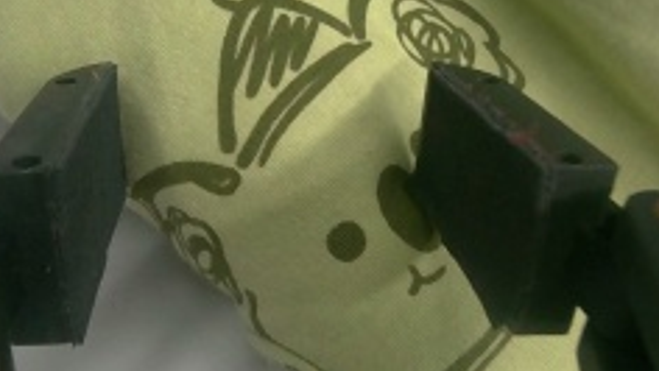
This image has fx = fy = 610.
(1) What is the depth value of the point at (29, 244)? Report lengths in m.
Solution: ~0.068 meters
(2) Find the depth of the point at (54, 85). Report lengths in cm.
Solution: ~8.8 centimeters
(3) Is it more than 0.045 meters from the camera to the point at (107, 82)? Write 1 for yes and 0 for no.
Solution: 1
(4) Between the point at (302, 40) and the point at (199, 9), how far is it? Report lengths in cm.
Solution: ~1.8 centimeters
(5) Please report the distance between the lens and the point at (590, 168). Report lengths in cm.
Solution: ~7.7 centimeters
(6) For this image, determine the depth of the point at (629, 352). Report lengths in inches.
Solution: ~2.9 inches
